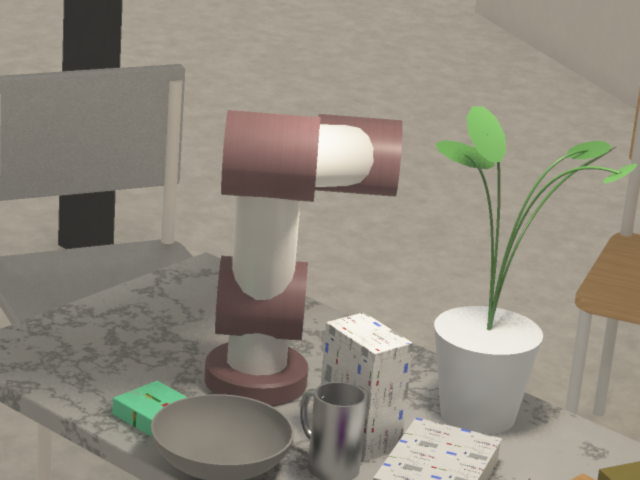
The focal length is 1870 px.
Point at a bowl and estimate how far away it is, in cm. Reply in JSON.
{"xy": [222, 436], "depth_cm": 245.2}
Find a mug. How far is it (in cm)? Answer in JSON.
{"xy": [334, 430], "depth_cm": 235.3}
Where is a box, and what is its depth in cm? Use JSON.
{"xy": [372, 371], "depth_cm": 238.3}
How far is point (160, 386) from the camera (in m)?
2.53
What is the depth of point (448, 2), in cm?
750.4
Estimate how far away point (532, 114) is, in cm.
631.8
